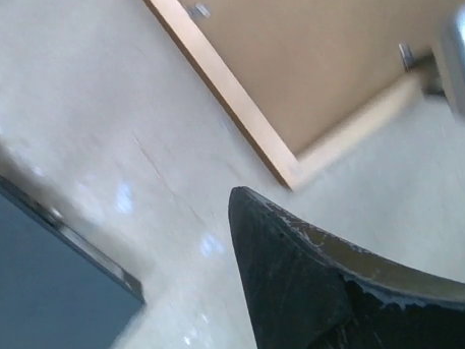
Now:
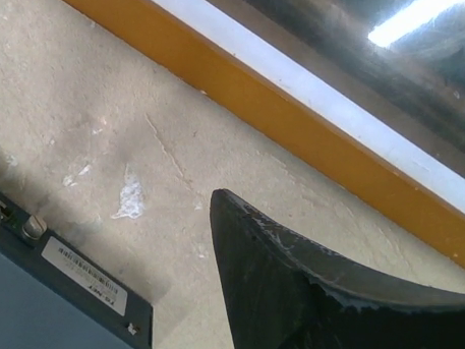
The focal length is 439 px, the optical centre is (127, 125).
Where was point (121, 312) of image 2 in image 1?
[120, 276]
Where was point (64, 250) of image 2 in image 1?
[76, 236]
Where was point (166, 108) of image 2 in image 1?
[147, 130]
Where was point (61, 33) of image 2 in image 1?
[77, 81]
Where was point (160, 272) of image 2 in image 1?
[146, 254]
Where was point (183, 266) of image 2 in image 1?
[163, 249]
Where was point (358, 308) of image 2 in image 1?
on the gripper
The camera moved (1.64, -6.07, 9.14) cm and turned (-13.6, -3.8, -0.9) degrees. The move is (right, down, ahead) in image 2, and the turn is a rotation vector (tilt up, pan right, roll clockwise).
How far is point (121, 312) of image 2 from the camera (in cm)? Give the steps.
In image 1: (120, 276)
Lens distortion: small
Corrected for the turn = (120, 276) rotated by (13.6, 3.8, 0.9) degrees = (147, 167)
Disparity in y = 167 - 312 = -145 px
Pixels from centre = 167 - 125 = 42 px
Depth = (focal length · move down - pixels from centre · move ahead) / disparity = (439 · (-6.07) - 42 · 9.14) / (-145) = (-2664.73 - 383.88) / (-145) = -3048.61 / (-145) = 21.0 cm
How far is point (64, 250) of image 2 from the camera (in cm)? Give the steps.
In image 1: (76, 236)
Lens distortion: small
Corrected for the turn = (76, 236) rotated by (13.6, 3.8, 0.9) degrees = (106, 129)
Disparity in y = 129 - 250 = -121 px
Pixels from centre = 129 - 125 = 4 px
Depth = (focal length · move down - pixels from centre · move ahead) / disparity = (439 · (-6.07) - 4 · 9.14) / (-121) = (-2664.73 - 36.56) / (-121) = -2701.29 / (-121) = 22.3 cm
